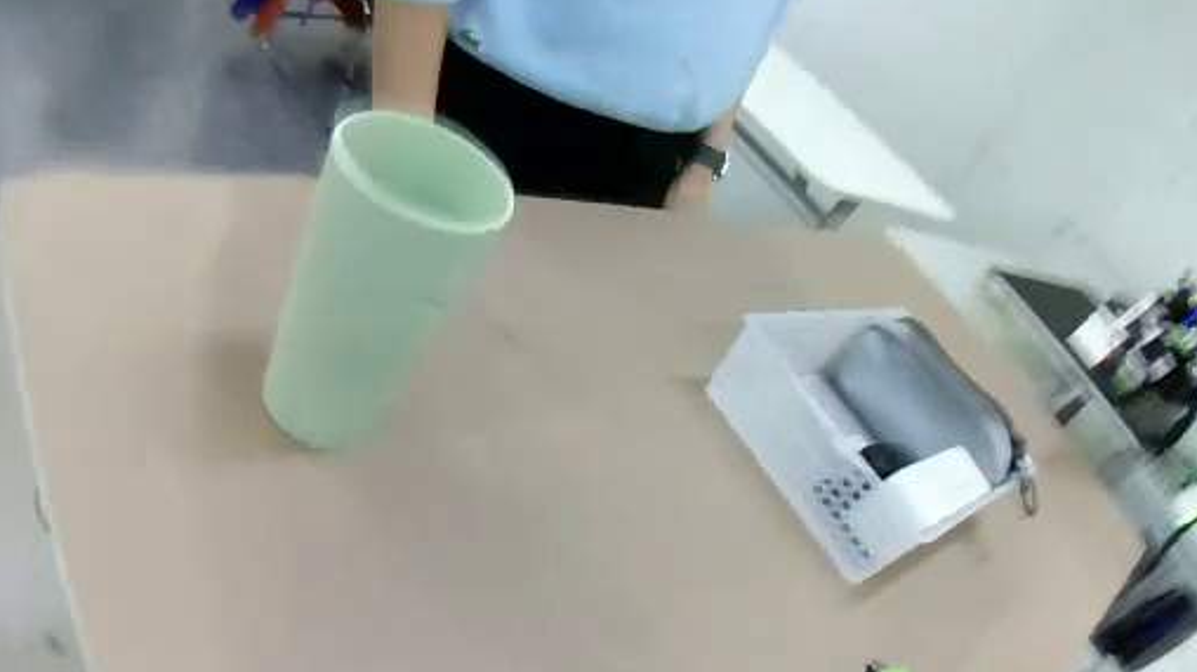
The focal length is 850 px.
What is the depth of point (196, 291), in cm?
47.0
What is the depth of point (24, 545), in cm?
111.2
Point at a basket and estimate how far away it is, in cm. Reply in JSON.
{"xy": [766, 387], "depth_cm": 61.4}
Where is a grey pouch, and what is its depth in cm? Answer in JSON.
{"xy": [915, 399], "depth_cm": 72.0}
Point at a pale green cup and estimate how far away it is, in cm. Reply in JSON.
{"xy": [364, 328], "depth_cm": 38.4}
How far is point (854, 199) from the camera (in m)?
1.321
